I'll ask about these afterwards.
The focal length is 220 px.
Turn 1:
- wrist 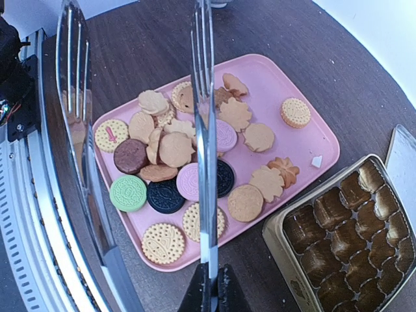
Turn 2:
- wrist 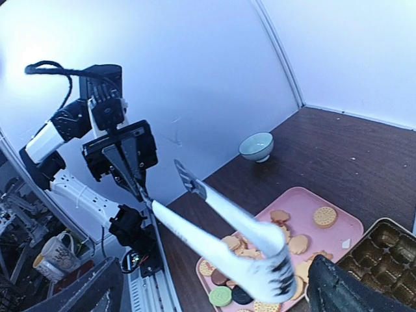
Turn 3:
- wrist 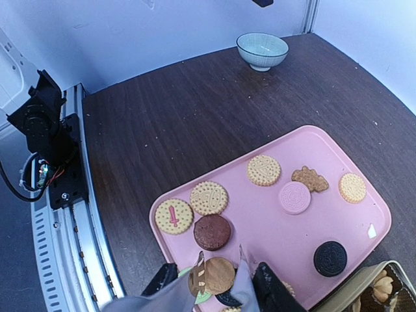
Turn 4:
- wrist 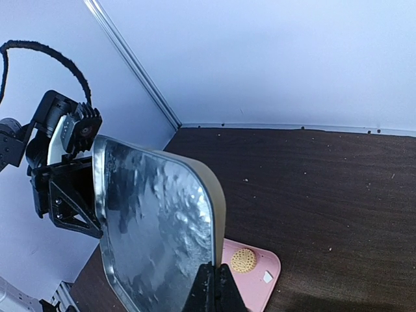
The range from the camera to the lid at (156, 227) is 14.5 centimeters.
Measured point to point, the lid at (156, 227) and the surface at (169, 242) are 1.7 centimeters apart.
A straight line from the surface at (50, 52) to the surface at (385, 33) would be 81.3 centimeters long.
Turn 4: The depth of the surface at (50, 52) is 46.8 centimeters.
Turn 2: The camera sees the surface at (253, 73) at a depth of 76.6 centimeters.
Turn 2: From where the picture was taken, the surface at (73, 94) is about 57.3 centimeters away.
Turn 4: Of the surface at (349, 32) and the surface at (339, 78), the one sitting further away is the surface at (339, 78).
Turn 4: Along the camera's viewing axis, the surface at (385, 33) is 27.8 centimeters out.
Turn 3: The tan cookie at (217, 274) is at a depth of 21.8 centimeters.
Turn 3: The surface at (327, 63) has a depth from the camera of 48.6 centimeters.
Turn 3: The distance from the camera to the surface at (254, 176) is 29.5 centimeters.
